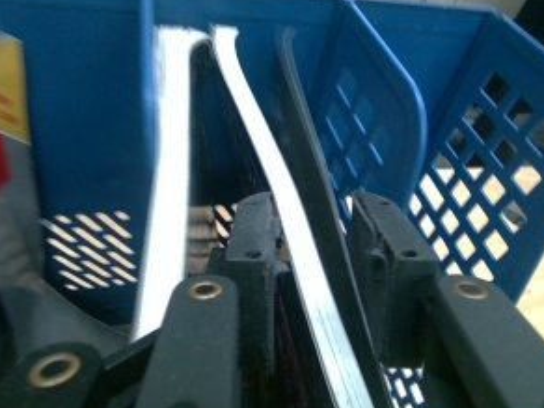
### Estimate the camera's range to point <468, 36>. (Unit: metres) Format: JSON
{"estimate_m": 0.204}

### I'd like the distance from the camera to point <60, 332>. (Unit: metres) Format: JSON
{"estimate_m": 0.251}

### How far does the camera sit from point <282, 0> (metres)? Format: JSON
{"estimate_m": 0.168}

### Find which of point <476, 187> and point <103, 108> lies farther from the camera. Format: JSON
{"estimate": "point <476, 187>"}

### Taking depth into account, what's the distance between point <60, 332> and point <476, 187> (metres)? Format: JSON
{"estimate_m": 0.260}

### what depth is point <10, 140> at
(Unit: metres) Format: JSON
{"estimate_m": 0.171}

